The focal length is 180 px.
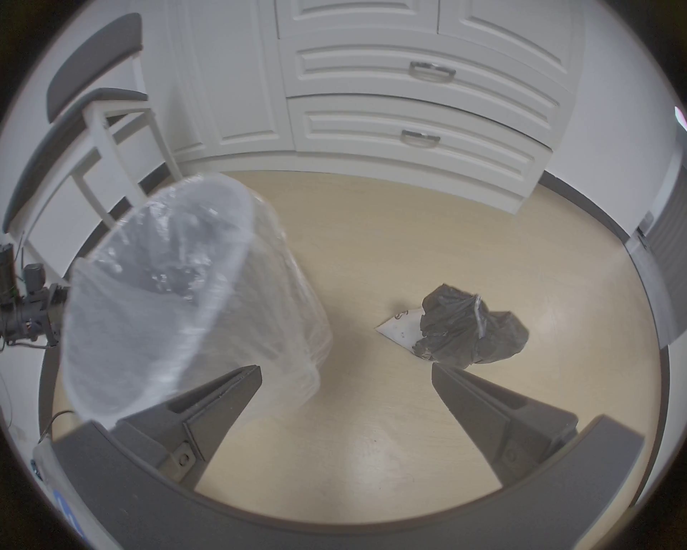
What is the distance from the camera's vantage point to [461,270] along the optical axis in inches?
14.45

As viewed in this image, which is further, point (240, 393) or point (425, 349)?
point (425, 349)

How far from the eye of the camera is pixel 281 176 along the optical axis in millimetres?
625

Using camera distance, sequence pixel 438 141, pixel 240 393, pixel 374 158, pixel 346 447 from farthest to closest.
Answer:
pixel 374 158, pixel 438 141, pixel 346 447, pixel 240 393

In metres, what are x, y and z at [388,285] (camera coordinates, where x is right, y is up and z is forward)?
(0.088, -0.019, 0.353)

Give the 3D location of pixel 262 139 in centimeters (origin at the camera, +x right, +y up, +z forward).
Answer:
(-29.1, 49.0, 54.1)

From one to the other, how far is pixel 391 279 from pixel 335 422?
267mm

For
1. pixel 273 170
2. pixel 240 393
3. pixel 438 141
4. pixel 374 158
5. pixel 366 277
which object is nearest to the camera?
pixel 240 393

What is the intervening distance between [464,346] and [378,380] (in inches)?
6.00

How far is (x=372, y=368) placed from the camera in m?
0.270

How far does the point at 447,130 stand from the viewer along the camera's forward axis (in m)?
0.377

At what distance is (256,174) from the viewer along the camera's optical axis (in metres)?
0.654

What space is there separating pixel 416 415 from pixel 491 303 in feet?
0.876

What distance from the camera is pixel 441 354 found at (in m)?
0.181

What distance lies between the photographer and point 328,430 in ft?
0.720

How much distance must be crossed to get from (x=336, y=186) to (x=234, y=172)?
51.6 cm

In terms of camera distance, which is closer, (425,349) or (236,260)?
(236,260)

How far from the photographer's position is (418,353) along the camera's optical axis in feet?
0.819

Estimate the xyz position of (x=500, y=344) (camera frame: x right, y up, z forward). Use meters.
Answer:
(0.137, -0.060, 0.125)

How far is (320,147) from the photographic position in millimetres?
532

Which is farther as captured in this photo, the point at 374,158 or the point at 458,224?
the point at 374,158

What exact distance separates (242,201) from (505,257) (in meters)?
0.566

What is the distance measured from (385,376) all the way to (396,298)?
0.141 m
